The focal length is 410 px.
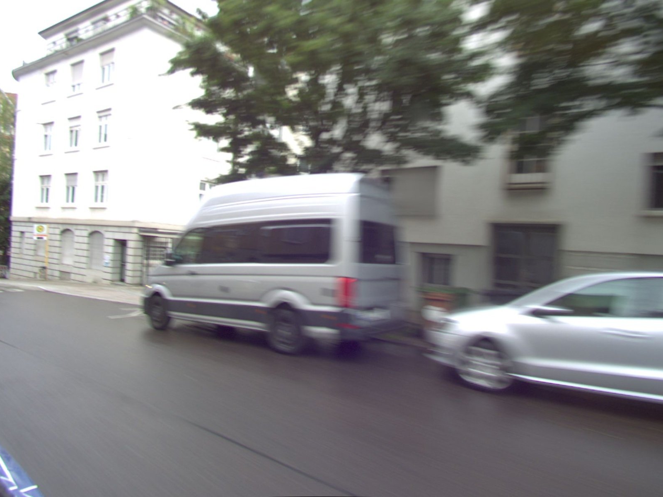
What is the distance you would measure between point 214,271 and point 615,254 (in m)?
8.88

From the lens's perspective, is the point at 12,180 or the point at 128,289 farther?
the point at 12,180

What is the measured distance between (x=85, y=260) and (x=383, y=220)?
23348 mm

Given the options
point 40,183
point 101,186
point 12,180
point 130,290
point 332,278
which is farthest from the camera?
point 12,180

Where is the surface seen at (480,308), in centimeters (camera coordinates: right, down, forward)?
(179, 70, 502)

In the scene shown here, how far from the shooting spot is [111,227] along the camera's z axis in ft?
74.3

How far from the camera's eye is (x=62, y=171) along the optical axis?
26.0m

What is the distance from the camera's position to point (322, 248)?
6.23 m

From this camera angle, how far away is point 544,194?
10436 mm

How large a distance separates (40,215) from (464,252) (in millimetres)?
28185

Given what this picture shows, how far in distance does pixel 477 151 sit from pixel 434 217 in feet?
14.1

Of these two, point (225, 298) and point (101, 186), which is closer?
point (225, 298)

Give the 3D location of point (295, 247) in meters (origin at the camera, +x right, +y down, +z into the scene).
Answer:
(-0.57, -0.02, 6.55)

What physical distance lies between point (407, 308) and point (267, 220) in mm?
2844

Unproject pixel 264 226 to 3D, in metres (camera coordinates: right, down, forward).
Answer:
(-1.13, -0.36, 6.97)

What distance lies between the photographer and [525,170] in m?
10.8

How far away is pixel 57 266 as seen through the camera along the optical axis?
26.0 metres

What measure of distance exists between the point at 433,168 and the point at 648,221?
5.25m

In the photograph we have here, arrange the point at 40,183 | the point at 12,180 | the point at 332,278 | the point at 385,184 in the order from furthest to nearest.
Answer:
the point at 12,180
the point at 40,183
the point at 385,184
the point at 332,278

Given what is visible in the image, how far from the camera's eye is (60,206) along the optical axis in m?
26.0

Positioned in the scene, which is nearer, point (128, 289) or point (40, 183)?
point (128, 289)

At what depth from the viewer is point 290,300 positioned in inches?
250

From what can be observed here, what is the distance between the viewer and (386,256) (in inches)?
256
